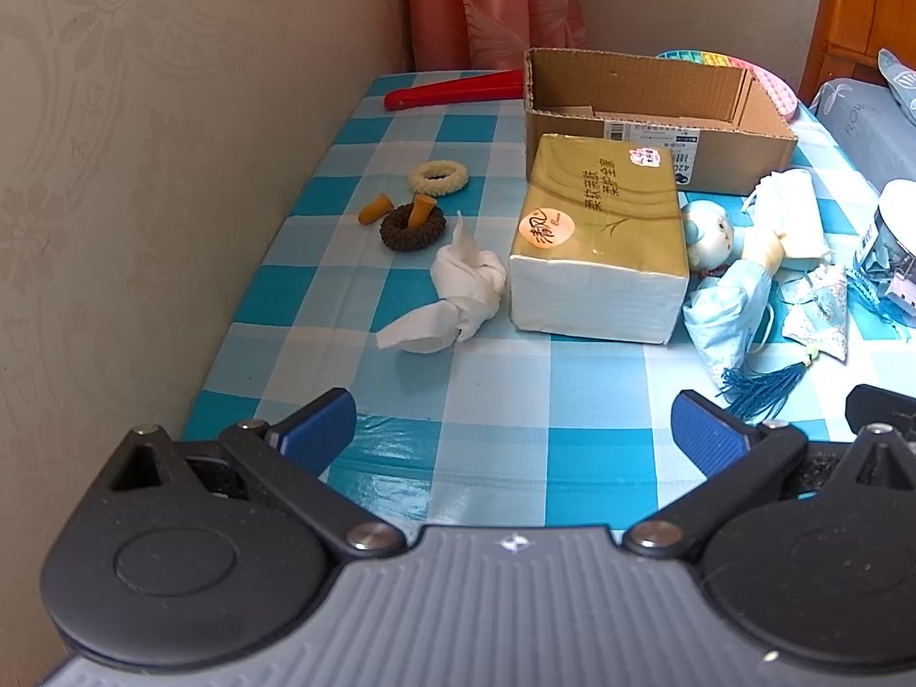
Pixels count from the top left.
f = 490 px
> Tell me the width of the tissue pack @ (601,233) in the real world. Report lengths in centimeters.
Something like 9.3 centimeters.
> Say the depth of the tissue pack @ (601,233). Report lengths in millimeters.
Maybe 257 millimeters.
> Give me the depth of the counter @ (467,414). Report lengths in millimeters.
251 millimeters from the camera.
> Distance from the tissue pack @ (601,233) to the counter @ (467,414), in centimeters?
Looks like 12.1 centimeters.
